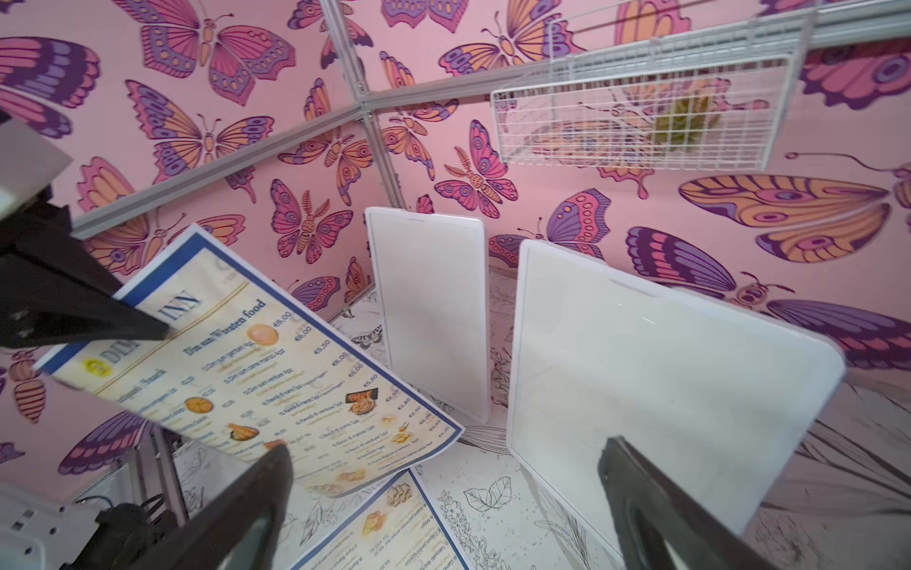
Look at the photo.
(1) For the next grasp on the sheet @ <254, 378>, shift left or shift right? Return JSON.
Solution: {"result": "left"}
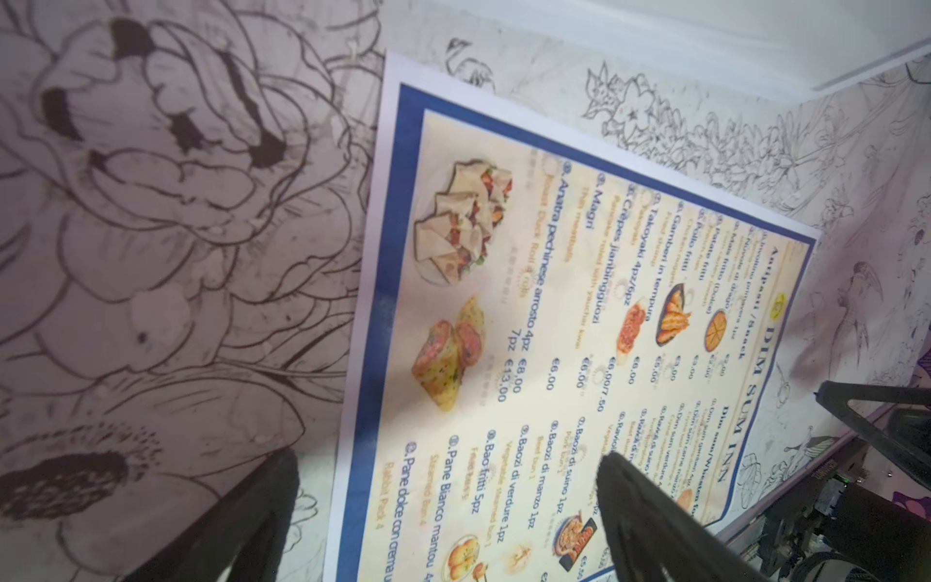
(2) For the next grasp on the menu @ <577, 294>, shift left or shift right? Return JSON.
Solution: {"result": "right"}
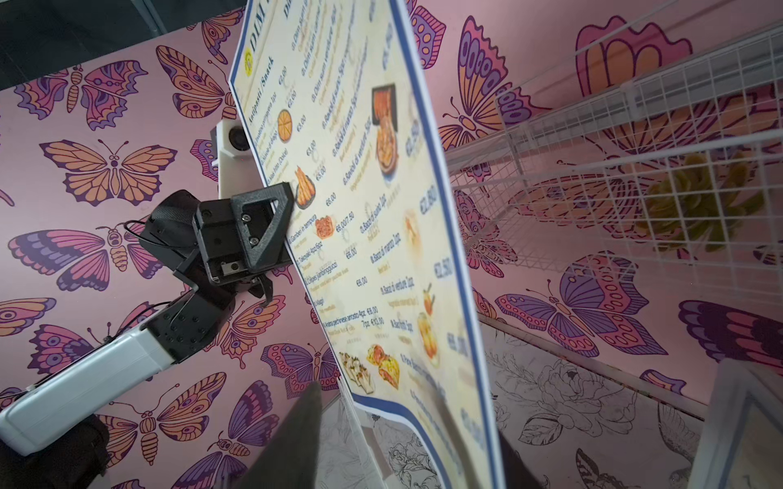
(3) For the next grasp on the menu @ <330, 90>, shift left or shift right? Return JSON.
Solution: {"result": "left"}
